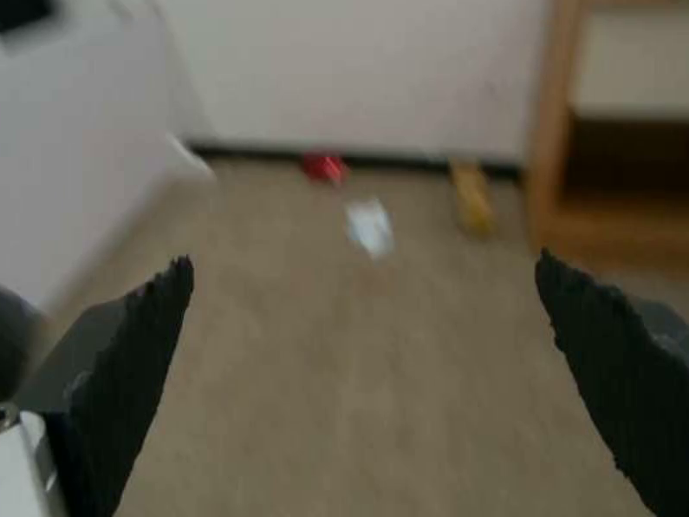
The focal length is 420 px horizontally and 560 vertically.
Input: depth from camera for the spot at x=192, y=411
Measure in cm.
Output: ~74.7 centimetres
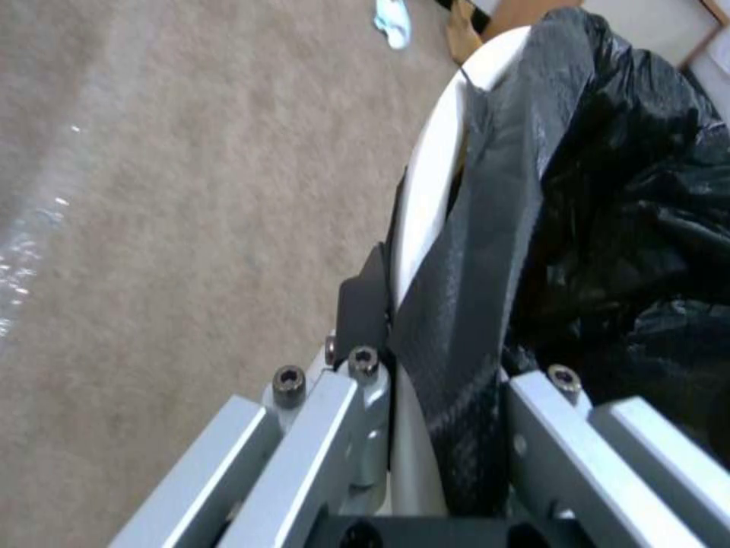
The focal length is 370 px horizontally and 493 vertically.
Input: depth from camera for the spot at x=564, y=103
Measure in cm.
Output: ~11.5 centimetres
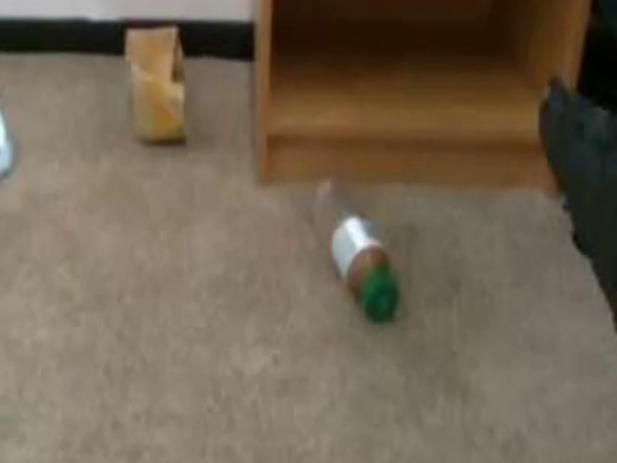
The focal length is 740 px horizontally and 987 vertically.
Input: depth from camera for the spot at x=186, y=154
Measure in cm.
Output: ~101.1 centimetres
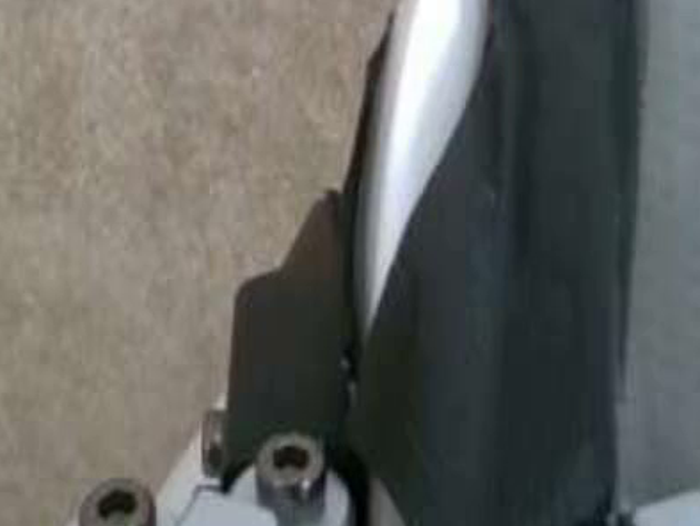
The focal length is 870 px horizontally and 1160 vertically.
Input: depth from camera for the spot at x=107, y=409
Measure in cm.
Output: ~46.1 centimetres
